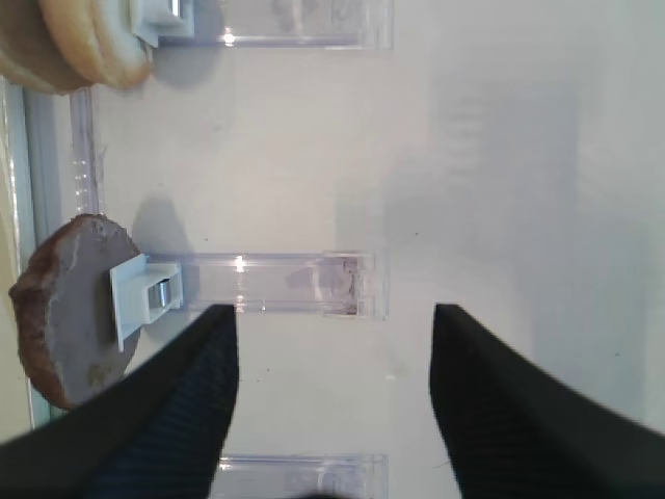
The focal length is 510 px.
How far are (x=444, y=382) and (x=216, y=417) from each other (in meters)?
0.048

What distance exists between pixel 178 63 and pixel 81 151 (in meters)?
0.075

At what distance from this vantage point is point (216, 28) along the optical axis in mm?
271

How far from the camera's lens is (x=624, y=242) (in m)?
0.277

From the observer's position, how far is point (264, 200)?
286 millimetres

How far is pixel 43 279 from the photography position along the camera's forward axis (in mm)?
207

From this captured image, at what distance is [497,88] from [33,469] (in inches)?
10.34

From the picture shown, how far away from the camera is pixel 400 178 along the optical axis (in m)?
0.279

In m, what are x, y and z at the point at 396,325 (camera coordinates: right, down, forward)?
(0.035, 0.053, 0.293)

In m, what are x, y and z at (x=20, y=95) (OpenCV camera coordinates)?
(-0.174, -0.077, 0.283)

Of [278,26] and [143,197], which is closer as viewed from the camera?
[278,26]

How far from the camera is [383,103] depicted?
0.273m

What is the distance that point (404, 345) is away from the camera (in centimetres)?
29.5

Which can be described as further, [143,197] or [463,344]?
[143,197]

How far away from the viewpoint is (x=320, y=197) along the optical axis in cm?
28.4

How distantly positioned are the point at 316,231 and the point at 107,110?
134mm
